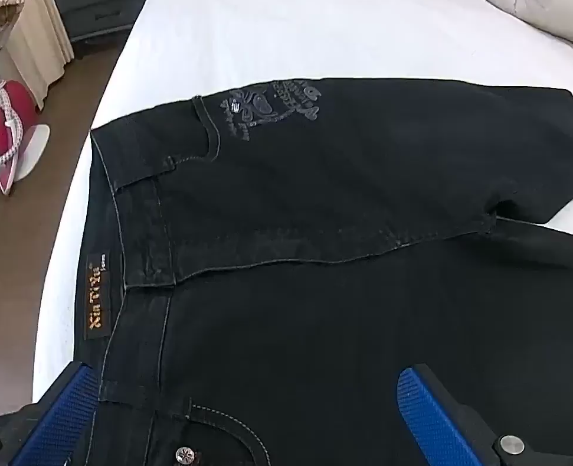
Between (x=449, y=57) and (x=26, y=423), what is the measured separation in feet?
1.767

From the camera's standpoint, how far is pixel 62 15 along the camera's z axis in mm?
1214

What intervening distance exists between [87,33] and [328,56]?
59.77 inches

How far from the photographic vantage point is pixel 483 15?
1.991ft

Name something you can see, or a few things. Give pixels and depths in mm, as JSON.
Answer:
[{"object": "white bed", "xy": [288, 36], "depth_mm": 417}]

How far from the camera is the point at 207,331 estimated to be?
20.4cm

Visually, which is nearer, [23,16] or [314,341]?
[314,341]

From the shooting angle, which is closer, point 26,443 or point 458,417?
point 26,443

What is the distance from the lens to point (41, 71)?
3.641ft

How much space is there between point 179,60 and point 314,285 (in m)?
0.309

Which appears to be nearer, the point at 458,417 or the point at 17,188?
the point at 458,417

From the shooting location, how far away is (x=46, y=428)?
63 mm

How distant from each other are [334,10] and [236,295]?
0.483 metres

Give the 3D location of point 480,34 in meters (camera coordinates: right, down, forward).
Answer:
(0.345, -0.351, 0.511)

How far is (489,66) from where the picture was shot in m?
0.427

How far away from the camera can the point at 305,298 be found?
219mm

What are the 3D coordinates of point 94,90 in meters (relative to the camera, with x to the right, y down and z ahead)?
(-0.770, -0.612, 1.291)

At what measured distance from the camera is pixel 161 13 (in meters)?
0.489
